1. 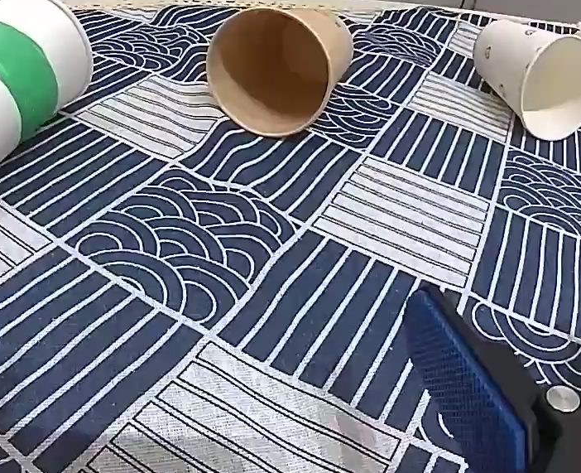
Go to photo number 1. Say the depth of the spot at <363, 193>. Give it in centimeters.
24.7cm
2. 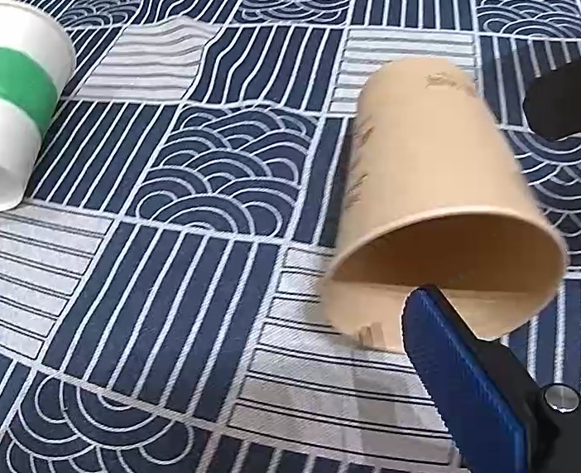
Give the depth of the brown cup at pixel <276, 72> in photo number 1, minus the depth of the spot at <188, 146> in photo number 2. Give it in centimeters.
6.2cm
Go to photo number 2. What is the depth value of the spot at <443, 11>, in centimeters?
27.2cm
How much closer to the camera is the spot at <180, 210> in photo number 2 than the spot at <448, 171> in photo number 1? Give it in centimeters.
6.2cm
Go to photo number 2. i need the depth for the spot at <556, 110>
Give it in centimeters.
12.9cm
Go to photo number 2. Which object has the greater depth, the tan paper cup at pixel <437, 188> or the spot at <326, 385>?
the spot at <326, 385>
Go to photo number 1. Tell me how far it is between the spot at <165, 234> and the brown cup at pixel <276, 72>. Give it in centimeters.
13.8cm
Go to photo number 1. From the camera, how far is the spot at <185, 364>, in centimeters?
16.1cm
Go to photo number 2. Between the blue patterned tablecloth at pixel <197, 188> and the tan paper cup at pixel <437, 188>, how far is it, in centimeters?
12.3cm
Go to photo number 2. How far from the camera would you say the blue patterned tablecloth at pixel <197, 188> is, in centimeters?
21.7cm
